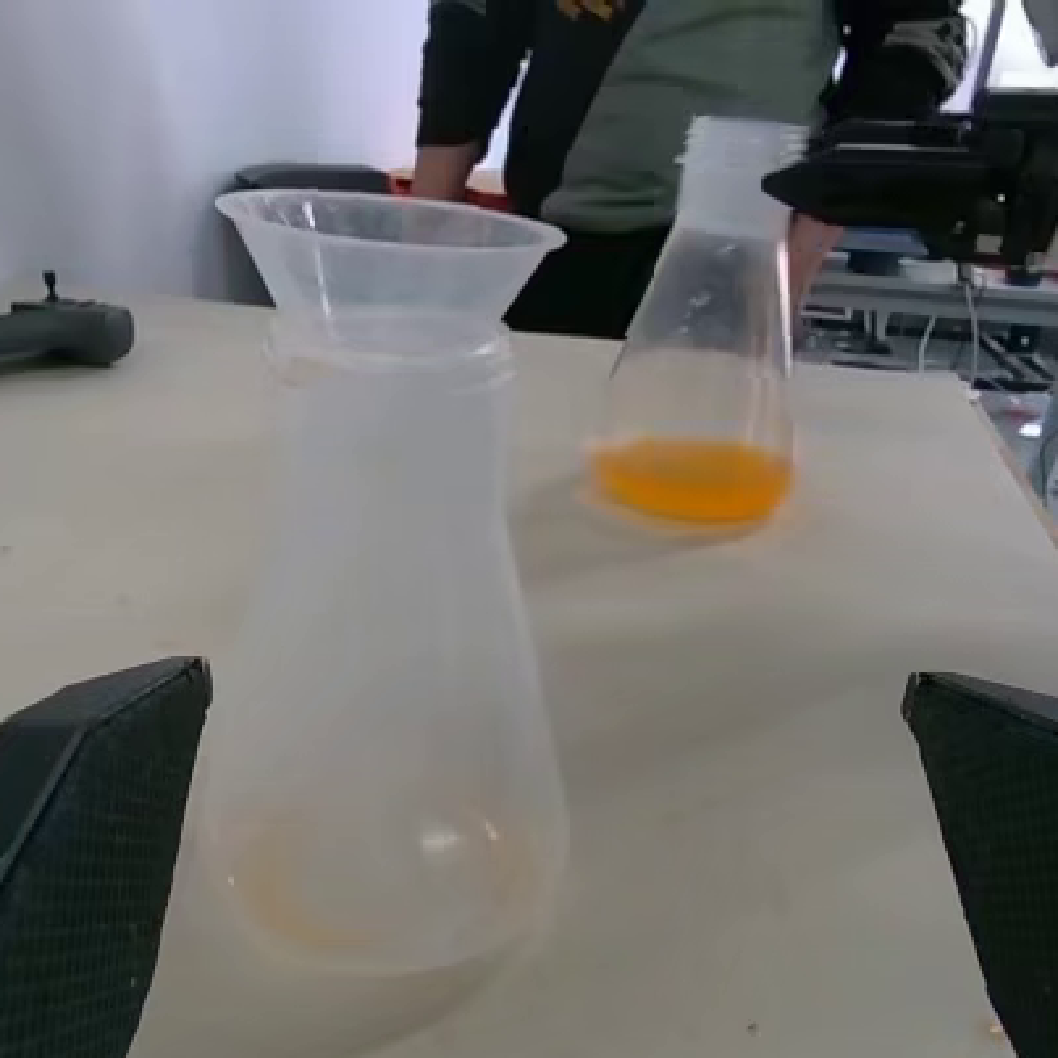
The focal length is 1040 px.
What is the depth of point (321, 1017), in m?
0.204
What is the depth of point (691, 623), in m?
0.376
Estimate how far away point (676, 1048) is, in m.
0.202
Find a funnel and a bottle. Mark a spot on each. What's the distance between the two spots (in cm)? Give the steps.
Funnel: at (318, 242), depth ≈ 15.7 cm
Bottle: at (691, 447), depth ≈ 43.2 cm
Difference in the image plane ≈ 11.3 cm
Depth difference = 43.2 - 15.7 = 27.5 cm
Straight-line distance = √(difference in the image plane² + depth difference²) = √(11.3² + 27.5²) = 29.7 cm
